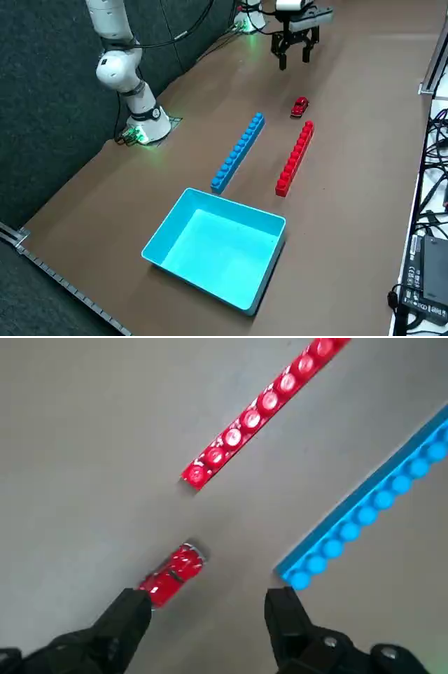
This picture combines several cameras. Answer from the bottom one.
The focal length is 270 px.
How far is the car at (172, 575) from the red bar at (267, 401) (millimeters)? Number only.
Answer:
256
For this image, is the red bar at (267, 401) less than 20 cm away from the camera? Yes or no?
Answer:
no
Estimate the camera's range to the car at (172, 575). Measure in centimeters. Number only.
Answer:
37
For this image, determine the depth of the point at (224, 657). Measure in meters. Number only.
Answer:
0.44
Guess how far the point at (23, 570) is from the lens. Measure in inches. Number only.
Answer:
15
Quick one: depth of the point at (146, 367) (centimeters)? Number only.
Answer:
37
